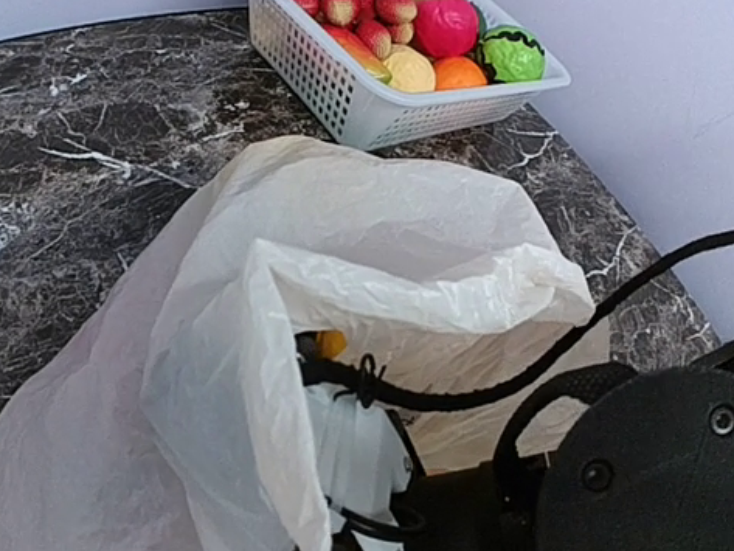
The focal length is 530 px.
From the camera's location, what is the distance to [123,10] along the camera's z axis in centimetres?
50.4

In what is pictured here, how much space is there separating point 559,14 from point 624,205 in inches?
12.15

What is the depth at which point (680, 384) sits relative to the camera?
0.090m

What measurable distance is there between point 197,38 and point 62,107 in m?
0.184

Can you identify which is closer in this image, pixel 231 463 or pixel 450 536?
pixel 231 463

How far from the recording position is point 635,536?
0.083 m

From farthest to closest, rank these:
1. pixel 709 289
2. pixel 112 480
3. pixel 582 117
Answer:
pixel 582 117 > pixel 709 289 > pixel 112 480

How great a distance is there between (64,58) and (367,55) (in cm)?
28.7

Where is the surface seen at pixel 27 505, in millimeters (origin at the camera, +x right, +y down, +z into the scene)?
(-177, 122, 222)

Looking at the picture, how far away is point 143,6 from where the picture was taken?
0.519m

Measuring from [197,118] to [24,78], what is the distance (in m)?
0.171

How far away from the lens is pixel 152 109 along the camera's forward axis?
16.81 inches

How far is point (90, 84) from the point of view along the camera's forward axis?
0.415m

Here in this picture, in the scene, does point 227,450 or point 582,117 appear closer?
point 227,450

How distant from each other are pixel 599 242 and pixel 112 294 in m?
0.532

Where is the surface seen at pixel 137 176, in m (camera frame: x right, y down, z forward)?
(-0.176, -0.078, 0.380)

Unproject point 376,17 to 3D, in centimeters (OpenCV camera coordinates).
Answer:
(1.4, -25.1, 47.9)

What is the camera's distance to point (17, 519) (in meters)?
0.216

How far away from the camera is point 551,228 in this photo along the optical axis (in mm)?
570

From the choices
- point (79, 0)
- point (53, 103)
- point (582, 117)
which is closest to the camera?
point (53, 103)

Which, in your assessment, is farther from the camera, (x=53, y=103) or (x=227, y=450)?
(x=53, y=103)

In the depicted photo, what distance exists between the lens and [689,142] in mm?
648

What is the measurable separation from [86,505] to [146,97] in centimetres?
35.2
